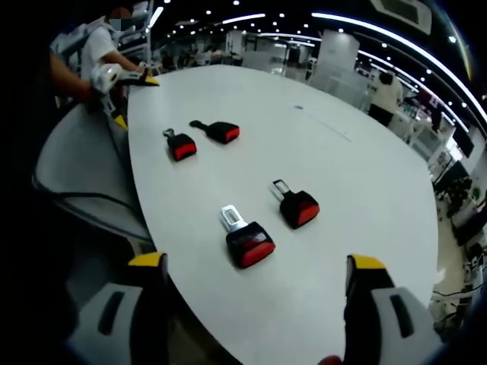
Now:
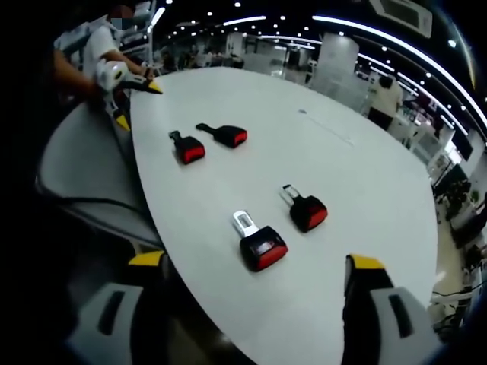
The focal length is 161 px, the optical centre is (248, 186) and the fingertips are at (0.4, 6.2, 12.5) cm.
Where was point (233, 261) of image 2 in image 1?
[220, 257]
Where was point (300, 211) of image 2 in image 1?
[290, 206]
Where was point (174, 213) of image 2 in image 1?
[164, 208]
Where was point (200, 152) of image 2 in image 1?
[191, 149]
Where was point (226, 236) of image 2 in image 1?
[213, 231]
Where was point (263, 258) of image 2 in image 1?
[249, 255]
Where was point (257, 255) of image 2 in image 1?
[243, 252]
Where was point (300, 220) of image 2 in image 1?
[290, 216]
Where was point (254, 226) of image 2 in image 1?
[241, 221]
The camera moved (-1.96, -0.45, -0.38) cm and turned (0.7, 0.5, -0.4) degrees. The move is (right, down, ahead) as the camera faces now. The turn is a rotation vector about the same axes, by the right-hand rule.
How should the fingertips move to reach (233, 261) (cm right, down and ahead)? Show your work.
Match in image 1: (220, 257)
Lens distortion: too large to triangulate
Depth by eye ≈ 19.5 cm
Right of the camera ≈ -1.9 cm
Down from the camera ≈ 9.9 cm
Offset = (right, down, depth) - fingertips = (-1.9, 9.9, 19.5) - (0.4, 6.2, 12.5) = (-2.3, 3.7, 7.0) cm
If I closed now, would that point be between the fingertips? no
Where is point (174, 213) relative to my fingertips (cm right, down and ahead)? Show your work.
Match in image 1: (164, 208)
Lens distortion: too large to triangulate
Depth by eye ≈ 23.3 cm
Right of the camera ≈ -11.7 cm
Down from the camera ≈ 4.3 cm
Offset = (right, down, depth) - fingertips = (-11.7, 4.3, 23.3) - (0.4, 6.2, 12.5) = (-12.1, -1.9, 10.8) cm
If I closed now, would that point be between the fingertips? no
